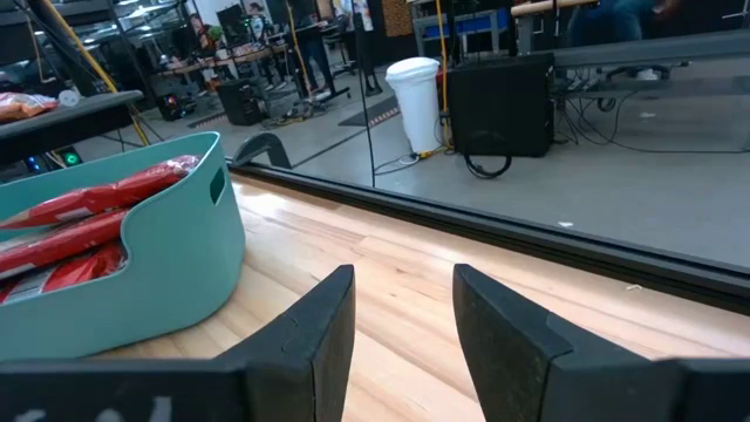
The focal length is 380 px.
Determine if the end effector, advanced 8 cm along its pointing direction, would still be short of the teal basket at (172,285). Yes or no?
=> Yes
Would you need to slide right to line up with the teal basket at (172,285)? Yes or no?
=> No
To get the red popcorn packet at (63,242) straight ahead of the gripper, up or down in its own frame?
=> Down
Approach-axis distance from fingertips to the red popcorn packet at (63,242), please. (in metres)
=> Roughly 0.16 m
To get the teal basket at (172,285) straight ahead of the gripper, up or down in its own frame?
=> Down
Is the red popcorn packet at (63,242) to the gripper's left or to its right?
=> Left
